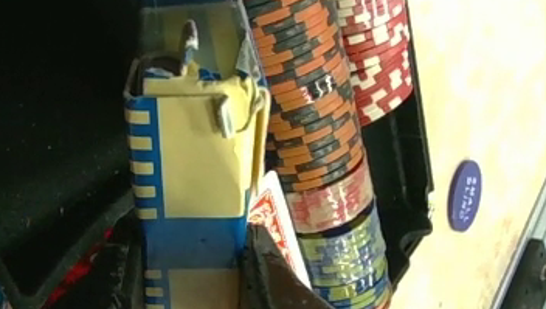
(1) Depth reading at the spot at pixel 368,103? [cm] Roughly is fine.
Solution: 26 centimeters
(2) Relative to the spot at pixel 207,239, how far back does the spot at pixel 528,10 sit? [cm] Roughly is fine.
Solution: 39 centimeters
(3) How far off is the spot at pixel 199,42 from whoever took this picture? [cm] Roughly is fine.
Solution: 11 centimeters
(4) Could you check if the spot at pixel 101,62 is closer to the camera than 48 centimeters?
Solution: yes
